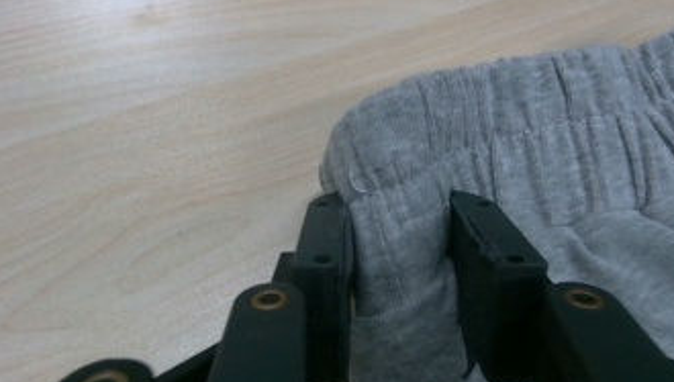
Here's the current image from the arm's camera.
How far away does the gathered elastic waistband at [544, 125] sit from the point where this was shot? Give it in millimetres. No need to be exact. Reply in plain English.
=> Depth: 148 mm.
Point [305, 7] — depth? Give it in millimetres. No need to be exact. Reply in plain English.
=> Roughly 166 mm from the viewpoint.
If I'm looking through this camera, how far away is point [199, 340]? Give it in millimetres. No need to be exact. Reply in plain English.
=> Maybe 116 mm.
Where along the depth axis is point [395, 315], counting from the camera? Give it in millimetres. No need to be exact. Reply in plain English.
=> Point [395, 315] sits about 94 mm away.
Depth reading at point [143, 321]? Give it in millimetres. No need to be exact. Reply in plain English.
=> I'd say 116 mm.
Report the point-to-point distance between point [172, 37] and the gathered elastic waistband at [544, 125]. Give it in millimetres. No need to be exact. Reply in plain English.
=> About 130 mm apart.
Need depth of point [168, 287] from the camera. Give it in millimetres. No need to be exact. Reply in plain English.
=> 120 mm from the camera.
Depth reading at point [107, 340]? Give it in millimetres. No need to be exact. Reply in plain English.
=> About 114 mm from the camera.
